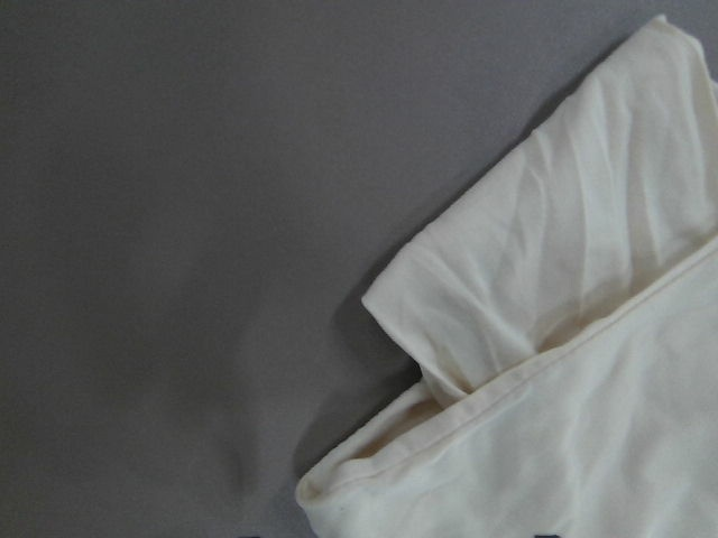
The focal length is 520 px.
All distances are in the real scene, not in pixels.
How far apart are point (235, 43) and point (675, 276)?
0.16 metres

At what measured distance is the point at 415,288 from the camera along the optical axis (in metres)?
0.16

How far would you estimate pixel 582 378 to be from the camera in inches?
6.76

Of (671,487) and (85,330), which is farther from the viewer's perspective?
(671,487)

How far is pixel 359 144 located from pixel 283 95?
0.03 metres

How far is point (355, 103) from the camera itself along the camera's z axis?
16.6cm

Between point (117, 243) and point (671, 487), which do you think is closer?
point (117, 243)

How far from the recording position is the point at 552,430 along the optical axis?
0.558ft

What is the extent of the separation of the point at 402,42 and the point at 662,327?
130 millimetres

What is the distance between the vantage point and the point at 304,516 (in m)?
0.17

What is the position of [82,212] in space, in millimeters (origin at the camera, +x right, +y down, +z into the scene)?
(-81, -18, 153)

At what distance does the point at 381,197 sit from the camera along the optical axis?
169 millimetres

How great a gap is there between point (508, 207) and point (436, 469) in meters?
0.09

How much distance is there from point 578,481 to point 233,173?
0.15 metres

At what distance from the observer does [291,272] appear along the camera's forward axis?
0.16 meters

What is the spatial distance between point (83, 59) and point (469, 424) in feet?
0.52

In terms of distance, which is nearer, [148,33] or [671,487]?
[148,33]

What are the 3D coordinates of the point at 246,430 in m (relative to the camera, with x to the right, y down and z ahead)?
(-0.036, 0.050, 0.164)

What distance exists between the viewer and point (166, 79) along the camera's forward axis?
156 mm

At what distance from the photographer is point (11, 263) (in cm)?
15.0

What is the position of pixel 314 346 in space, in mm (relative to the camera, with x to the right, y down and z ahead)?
(-14, 24, 167)
